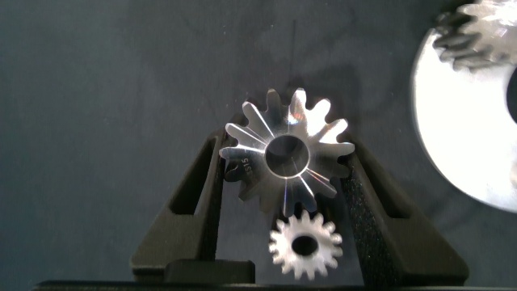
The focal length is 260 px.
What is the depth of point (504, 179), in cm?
14.9
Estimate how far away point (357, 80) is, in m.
0.154
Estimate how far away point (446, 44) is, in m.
0.128
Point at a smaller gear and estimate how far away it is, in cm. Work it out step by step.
Position in the image: (305, 245)
Endpoints: (273, 259), (338, 234)
Apparent size = √((338 − 273)² + (259 − 234)²) = 70 px
Actual size ≈ 4.1 cm
Depth = focal length × actual size ÷ apparent size = 260 × 4.1 ÷ 70 = 15.2 cm
